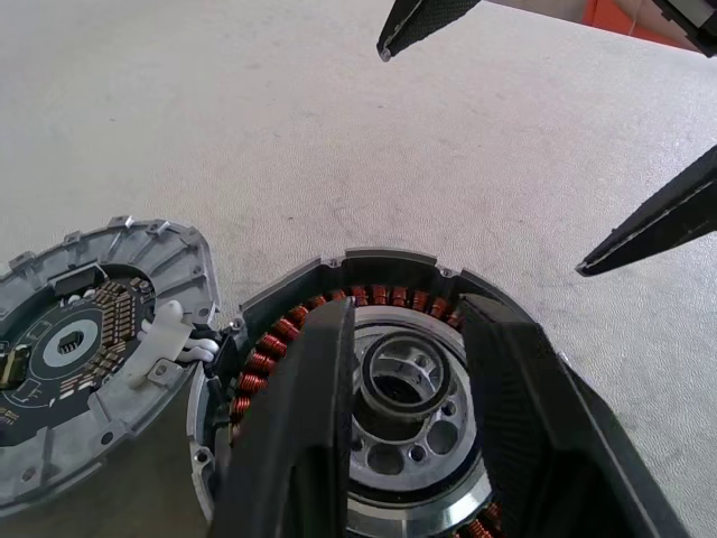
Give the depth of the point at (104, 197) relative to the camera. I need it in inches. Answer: 7.3
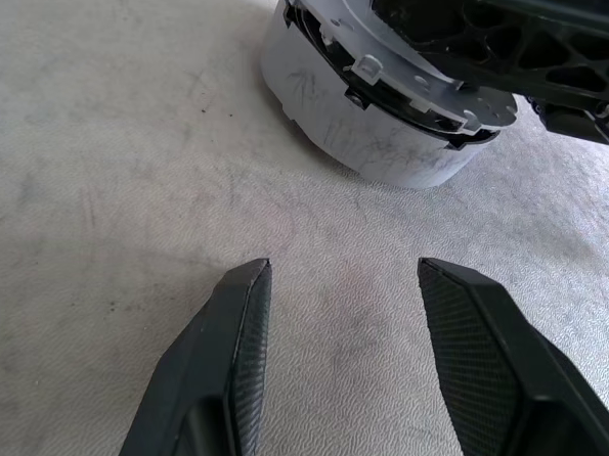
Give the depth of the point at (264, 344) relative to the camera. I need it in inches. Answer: 3.8
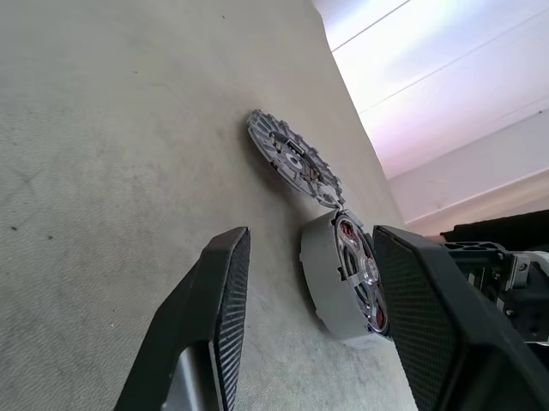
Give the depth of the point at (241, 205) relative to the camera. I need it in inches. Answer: 7.5
